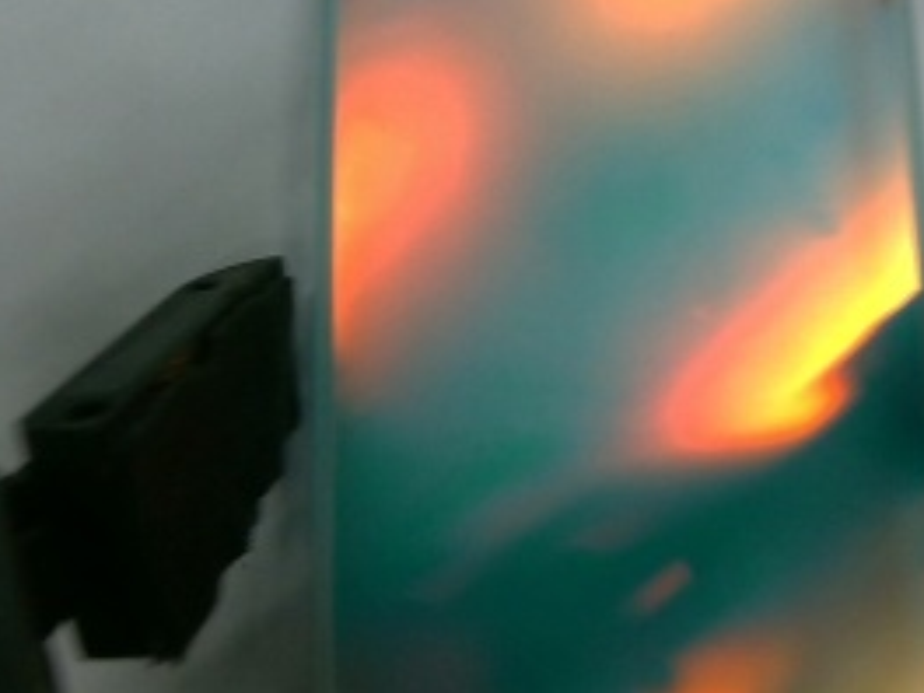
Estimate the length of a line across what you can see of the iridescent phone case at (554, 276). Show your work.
Actual size ≈ 6.6 cm
Opposite edges: (334, 276), (922, 276)
Apparent size = 922 - 334 = 588 px
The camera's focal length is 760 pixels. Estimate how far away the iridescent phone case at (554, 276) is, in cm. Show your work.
Depth = focal length · actual size / apparent size = 760 · 6.6 / 588 = 8.5 cm
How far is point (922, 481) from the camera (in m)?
0.083
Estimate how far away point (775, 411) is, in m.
0.084
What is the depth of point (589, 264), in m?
0.085
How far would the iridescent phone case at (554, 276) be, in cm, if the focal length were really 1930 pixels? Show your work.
Depth = focal length · actual size / apparent size = 1930 · 6.6 / 588 = 21.7 cm
